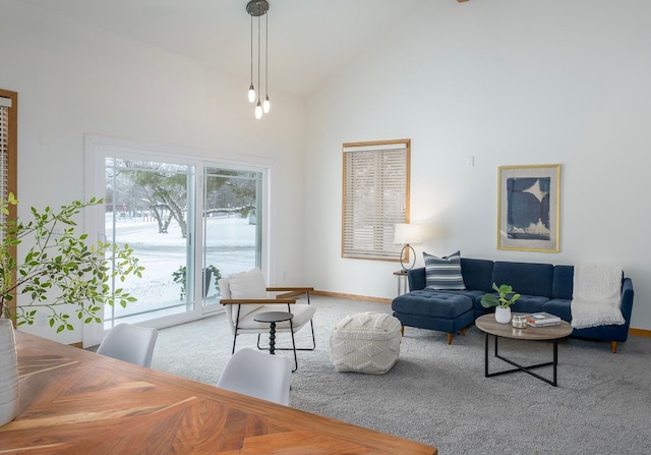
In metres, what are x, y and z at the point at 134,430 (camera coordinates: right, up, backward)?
(-0.55, -0.58, -1.44)

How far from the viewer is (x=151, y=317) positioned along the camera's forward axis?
5742 millimetres

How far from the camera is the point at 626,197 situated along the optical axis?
5.70 metres

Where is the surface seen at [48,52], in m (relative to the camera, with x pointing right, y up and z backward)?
(-2.54, 1.60, -4.58)

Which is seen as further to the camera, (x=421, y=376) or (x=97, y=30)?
(x=97, y=30)

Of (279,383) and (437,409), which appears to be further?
(437,409)

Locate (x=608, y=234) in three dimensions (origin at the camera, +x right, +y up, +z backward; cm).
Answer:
(330, -8, -582)

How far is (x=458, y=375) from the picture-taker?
420 cm

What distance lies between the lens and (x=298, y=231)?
8.02 metres

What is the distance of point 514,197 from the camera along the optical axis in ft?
20.9

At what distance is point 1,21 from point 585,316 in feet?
19.7

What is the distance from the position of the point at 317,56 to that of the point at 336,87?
0.76 meters

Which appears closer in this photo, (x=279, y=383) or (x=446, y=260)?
(x=279, y=383)

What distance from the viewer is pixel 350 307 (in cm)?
701

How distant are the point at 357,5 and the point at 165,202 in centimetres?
344

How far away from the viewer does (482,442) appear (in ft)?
9.82

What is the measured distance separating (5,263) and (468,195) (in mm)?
5988

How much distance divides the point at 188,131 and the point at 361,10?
274cm

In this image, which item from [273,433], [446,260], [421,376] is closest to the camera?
[273,433]

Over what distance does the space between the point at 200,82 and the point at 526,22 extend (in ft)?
13.5

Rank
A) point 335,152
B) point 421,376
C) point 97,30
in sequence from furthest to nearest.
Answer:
point 335,152
point 97,30
point 421,376

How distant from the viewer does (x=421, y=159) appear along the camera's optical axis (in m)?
7.07

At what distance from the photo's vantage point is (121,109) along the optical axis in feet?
17.2
